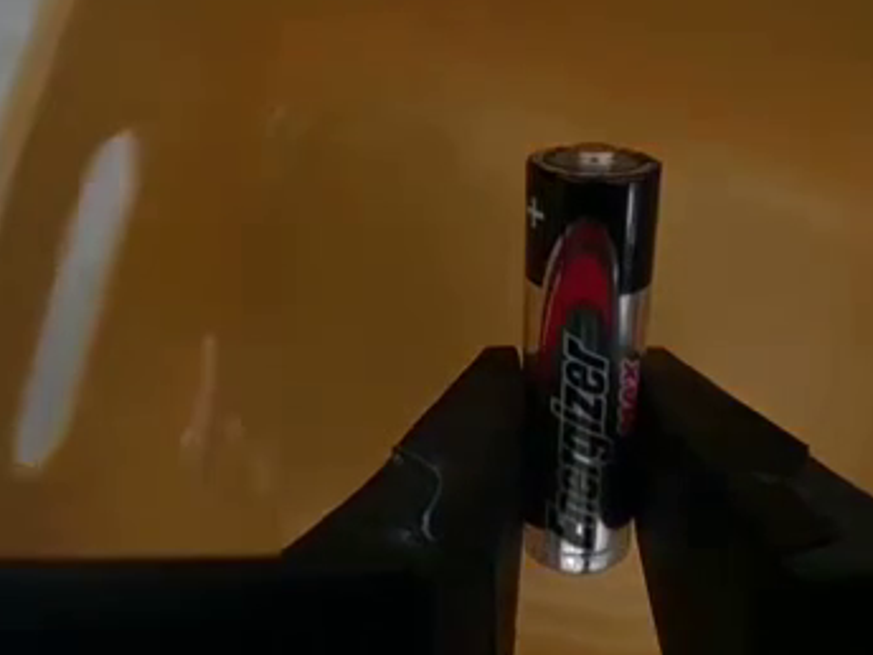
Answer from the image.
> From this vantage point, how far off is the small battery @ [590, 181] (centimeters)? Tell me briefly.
In camera coordinates, the small battery @ [590, 181] has a depth of 8 centimeters.
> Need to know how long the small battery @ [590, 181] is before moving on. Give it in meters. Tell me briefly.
Taking its longest dimension, the small battery @ [590, 181] measures about 0.05 meters.
